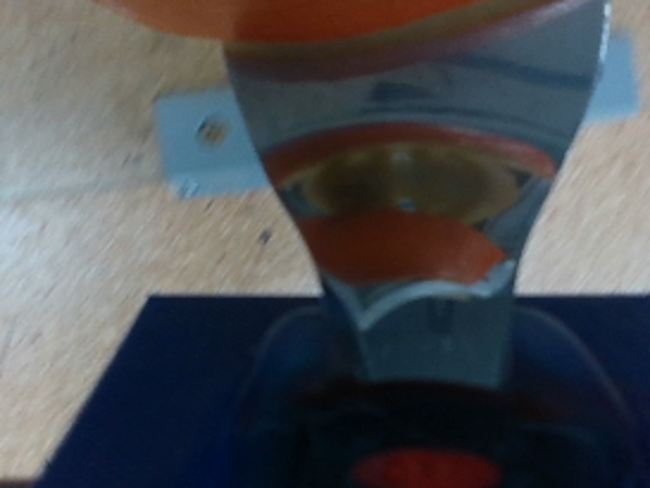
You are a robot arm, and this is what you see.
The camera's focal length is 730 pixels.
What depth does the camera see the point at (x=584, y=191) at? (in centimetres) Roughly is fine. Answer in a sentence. The depth is 26cm.
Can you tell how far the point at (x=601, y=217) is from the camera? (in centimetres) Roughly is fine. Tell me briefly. 27cm, roughly.
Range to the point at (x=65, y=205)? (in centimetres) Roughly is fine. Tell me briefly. About 24cm.
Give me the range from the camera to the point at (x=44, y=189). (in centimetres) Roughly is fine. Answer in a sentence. The point at (x=44, y=189) sits about 24cm away.
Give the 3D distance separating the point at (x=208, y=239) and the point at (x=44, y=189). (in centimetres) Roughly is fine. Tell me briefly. Somewhere around 6cm.
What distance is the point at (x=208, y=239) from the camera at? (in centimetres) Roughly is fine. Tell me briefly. Roughly 25cm from the viewpoint.
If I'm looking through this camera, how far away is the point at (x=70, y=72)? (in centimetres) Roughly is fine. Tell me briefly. Maybe 24cm.
